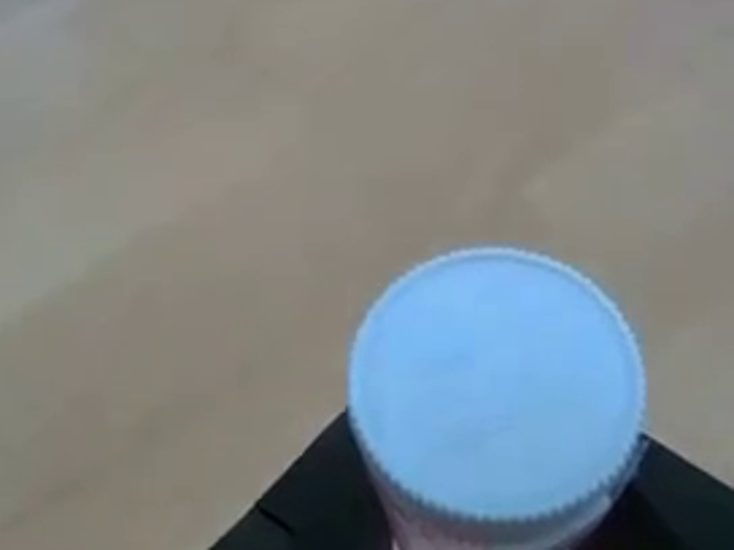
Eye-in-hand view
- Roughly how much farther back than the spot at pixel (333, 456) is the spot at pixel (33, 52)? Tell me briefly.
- By about 17.3 cm.
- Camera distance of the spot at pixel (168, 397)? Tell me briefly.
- About 20.6 cm.
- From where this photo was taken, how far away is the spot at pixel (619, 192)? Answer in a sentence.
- The camera is 21.6 cm from the spot at pixel (619, 192).
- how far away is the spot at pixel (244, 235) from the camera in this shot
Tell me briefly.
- Somewhere near 22.3 cm.
